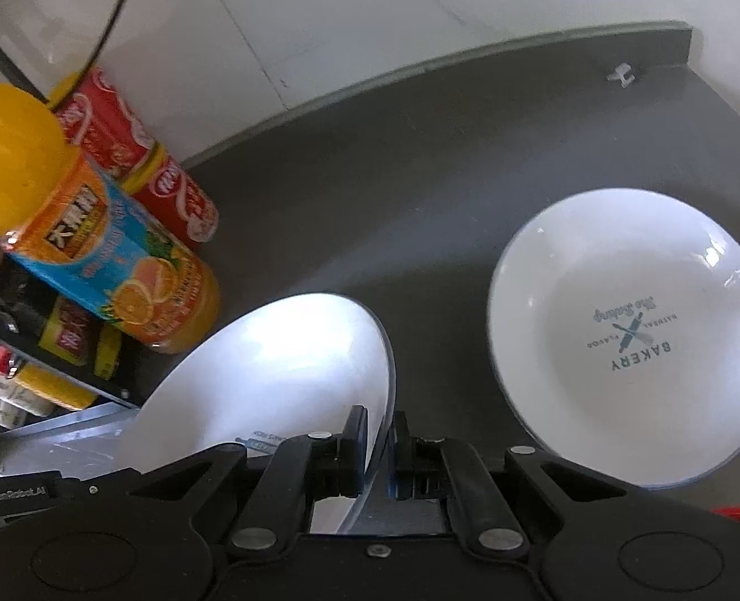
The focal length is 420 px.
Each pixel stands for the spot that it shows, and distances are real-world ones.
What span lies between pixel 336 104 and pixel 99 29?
0.219 meters

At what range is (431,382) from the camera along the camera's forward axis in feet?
0.785

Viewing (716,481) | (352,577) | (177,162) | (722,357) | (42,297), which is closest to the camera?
(352,577)

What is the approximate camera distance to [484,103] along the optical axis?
0.339 m

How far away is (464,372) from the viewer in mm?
236

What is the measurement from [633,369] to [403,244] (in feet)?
0.574

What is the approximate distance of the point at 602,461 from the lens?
6.55 inches

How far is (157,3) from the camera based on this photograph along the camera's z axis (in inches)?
8.95

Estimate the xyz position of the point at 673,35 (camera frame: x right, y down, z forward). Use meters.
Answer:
(0.298, -0.270, 0.268)

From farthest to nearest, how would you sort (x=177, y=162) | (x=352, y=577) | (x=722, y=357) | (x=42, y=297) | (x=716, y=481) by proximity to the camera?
(x=177, y=162)
(x=42, y=297)
(x=722, y=357)
(x=716, y=481)
(x=352, y=577)

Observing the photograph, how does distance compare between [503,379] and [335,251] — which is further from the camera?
[335,251]

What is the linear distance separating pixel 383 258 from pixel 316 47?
186mm

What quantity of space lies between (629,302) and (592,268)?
0.032m

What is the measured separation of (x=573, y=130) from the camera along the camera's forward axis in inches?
11.67

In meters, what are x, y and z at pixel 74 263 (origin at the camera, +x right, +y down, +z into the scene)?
(-0.177, -0.024, 0.203)

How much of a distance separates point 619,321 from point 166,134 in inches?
15.42

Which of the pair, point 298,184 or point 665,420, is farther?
point 298,184

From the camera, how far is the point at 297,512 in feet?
0.206

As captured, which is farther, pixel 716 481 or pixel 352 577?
pixel 716 481

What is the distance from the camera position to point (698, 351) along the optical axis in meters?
0.184

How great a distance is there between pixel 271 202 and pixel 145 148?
126 mm

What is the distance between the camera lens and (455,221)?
0.289m

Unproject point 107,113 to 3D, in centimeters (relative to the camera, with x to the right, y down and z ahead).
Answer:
(-20.3, -14.7, 25.3)
